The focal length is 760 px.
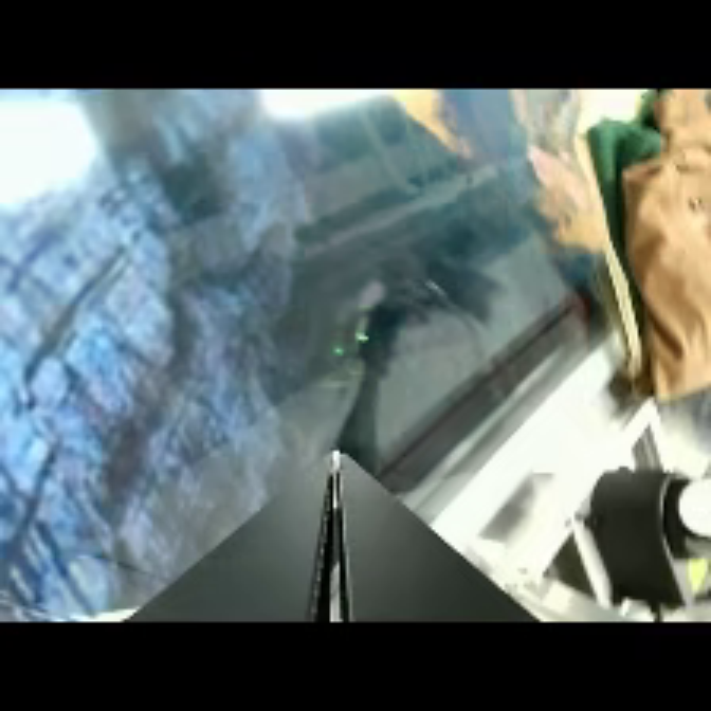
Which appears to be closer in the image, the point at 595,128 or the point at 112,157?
the point at 112,157

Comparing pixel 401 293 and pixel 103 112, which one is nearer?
pixel 103 112

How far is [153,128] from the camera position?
0.45 meters

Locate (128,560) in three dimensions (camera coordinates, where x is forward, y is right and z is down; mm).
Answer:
(423, -113, 107)

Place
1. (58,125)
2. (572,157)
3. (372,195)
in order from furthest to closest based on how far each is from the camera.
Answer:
(572,157)
(372,195)
(58,125)

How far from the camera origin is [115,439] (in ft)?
1.38

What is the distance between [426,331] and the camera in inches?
24.43

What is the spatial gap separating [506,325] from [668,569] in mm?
274

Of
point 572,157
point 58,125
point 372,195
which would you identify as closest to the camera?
point 58,125

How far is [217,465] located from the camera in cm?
46.9

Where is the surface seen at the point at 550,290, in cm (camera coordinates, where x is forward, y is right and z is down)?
(76.2, 21.9, -7.7)

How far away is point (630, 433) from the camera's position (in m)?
0.84

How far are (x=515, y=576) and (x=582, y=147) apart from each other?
0.46m

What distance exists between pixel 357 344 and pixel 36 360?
0.24m

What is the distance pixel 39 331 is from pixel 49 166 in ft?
0.29

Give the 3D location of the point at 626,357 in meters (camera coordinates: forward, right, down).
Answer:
(0.878, 0.340, -0.012)

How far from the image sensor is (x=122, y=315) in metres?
0.43

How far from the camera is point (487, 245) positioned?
687 mm

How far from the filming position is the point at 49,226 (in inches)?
15.84

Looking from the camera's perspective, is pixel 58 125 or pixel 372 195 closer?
pixel 58 125

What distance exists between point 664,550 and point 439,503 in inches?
9.69

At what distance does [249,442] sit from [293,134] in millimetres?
216

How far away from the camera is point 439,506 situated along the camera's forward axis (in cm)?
61.6
